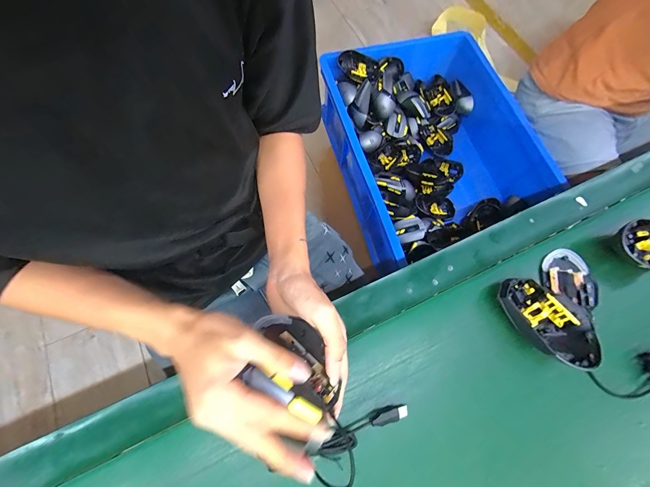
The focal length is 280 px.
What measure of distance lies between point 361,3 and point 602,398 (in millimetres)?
2125

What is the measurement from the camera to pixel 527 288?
1.221ft

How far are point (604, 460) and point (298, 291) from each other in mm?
402

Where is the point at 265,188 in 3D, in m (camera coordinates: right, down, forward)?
(-0.076, -0.070, 0.361)

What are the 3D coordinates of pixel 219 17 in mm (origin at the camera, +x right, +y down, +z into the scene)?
(-73, -156, 196)

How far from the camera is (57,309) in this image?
11.15 inches

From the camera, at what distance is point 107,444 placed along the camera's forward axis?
0.314 metres

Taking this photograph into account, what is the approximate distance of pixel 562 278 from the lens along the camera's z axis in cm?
39.0

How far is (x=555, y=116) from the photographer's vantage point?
70.9 centimetres

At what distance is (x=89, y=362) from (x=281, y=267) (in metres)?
1.094

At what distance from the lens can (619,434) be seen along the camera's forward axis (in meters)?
0.333

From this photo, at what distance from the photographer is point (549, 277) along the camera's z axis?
0.393 m

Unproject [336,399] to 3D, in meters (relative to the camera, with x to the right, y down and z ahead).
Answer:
(0.011, 0.154, 0.280)

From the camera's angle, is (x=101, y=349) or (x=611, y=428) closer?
(x=611, y=428)

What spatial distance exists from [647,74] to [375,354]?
2.711 ft

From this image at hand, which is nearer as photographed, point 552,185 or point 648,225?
point 648,225

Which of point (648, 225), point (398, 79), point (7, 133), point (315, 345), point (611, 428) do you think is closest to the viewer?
point (7, 133)

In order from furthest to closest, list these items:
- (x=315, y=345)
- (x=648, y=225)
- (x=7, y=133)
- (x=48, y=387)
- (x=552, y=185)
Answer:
1. (x=48, y=387)
2. (x=552, y=185)
3. (x=648, y=225)
4. (x=315, y=345)
5. (x=7, y=133)

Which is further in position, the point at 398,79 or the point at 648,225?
the point at 398,79

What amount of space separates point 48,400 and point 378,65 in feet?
4.790

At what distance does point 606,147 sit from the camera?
67.9 cm

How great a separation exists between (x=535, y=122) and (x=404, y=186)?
15.72 inches

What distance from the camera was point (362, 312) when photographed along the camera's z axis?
0.369 metres
